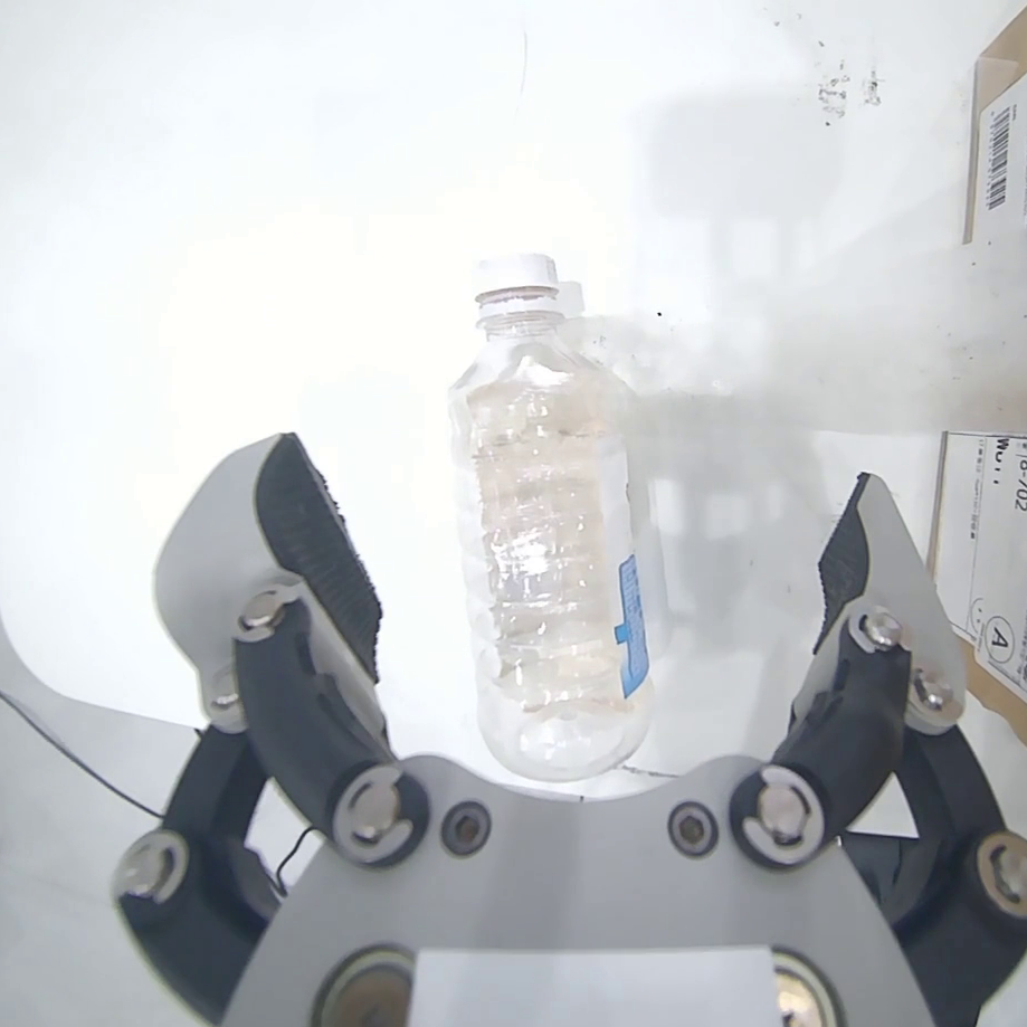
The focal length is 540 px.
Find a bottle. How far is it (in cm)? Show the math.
Position in the image: (539, 448)
Edge pixels: (525, 254), (570, 779)
Apparent size = sqrt((570 - 525)^2 + (779 - 254)^2) = 527 px
True size ≈ 17.8 cm
Depth = focal length * true size / apparent size = 540 * 17.8 / 527 = 18.2 cm
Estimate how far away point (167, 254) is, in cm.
23.6
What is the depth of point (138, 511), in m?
0.26
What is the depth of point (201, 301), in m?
0.24
